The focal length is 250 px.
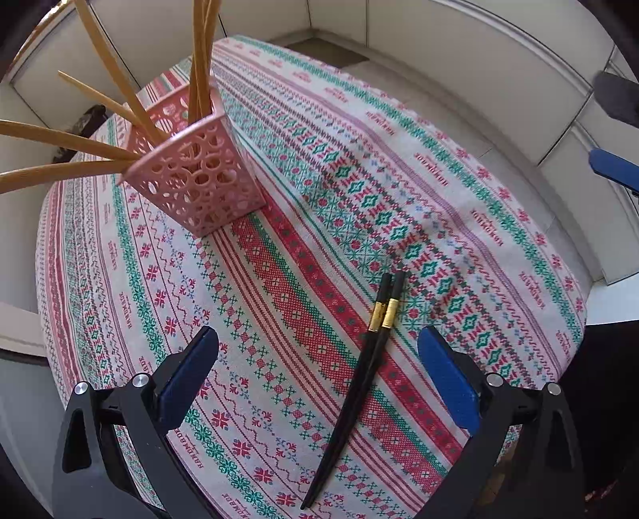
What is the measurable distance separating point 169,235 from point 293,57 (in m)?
0.326

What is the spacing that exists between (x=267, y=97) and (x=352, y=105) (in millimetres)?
111

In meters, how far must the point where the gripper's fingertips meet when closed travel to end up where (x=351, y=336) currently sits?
0.047

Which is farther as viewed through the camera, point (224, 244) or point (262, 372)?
point (224, 244)

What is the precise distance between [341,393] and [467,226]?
168 mm

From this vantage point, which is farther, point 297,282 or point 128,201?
point 128,201

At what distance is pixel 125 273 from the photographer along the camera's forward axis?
20.2 centimetres

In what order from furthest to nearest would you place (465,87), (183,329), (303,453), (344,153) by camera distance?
(465,87) > (344,153) > (183,329) > (303,453)

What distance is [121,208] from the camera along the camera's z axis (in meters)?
0.230

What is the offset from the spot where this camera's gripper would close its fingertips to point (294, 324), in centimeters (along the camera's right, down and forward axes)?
(-1.8, 1.1, 4.3)

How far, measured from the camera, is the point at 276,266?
0.619 ft

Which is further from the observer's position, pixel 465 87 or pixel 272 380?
pixel 465 87

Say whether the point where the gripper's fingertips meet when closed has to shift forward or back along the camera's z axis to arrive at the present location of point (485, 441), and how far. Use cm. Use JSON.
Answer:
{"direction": "back", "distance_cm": 9.1}

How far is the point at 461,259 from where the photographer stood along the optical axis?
0.175 metres

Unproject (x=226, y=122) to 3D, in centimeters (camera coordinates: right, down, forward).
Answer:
(-5.2, -7.7, 11.4)

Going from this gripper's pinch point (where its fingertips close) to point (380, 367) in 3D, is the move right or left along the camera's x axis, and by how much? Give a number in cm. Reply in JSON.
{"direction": "right", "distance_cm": 4.3}

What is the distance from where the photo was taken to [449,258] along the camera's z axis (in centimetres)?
17.6

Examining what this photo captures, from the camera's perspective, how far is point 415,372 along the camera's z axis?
0.505ft

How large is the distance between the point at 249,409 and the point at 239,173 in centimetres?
17.3

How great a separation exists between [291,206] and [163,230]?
0.445ft

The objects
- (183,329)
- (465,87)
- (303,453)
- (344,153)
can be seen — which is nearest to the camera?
(303,453)

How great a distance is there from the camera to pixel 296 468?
0.138 metres

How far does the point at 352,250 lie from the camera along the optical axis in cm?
18.7

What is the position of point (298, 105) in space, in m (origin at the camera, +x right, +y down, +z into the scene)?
(-0.025, -0.183, 0.246)

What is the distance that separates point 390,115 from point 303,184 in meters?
0.131

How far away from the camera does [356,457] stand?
13.7 cm

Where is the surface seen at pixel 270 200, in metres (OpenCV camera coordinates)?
(-0.043, -0.053, 0.208)
